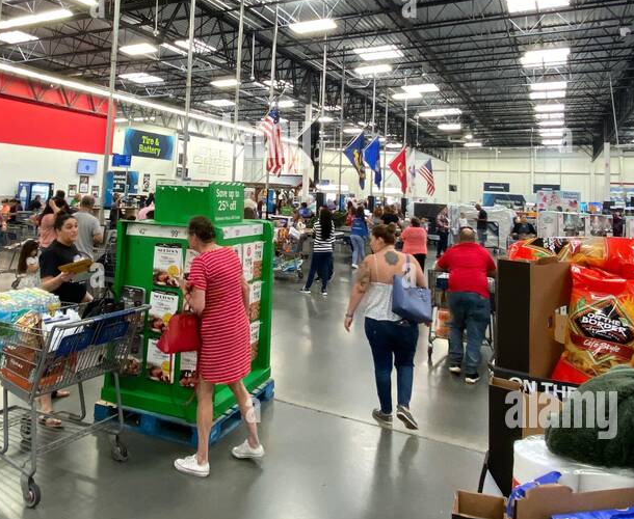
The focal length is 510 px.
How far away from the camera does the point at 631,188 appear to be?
25038 millimetres

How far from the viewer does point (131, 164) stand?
22319 mm

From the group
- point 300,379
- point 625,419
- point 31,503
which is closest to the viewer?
point 625,419

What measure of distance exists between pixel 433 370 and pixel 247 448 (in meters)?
3.13

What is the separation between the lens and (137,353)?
386 centimetres

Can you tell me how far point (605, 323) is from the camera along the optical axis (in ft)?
7.88

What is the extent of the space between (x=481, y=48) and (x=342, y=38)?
4.36 metres

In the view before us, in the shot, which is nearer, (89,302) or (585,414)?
(585,414)

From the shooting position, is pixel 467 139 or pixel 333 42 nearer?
pixel 333 42

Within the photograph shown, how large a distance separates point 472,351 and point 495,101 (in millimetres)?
19641

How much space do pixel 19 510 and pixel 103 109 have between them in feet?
76.8

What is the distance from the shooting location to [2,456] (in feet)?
10.2

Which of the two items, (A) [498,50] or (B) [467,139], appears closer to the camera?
(A) [498,50]

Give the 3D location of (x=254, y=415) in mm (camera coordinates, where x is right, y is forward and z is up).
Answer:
(-472, 3674, -1032)

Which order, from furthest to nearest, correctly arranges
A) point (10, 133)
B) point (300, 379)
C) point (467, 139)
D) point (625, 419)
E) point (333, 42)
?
point (467, 139)
point (10, 133)
point (333, 42)
point (300, 379)
point (625, 419)

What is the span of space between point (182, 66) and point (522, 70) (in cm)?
1255

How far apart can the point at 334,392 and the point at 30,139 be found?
62.7ft

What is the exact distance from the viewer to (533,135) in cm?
3179

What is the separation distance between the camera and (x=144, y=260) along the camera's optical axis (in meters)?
3.89

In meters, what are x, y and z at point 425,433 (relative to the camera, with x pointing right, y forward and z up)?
(0.82, 4.53, -1.35)

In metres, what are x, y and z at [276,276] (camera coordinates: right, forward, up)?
(-1.03, 11.98, -0.29)

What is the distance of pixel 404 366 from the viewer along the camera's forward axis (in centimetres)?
453

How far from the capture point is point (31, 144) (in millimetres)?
19003
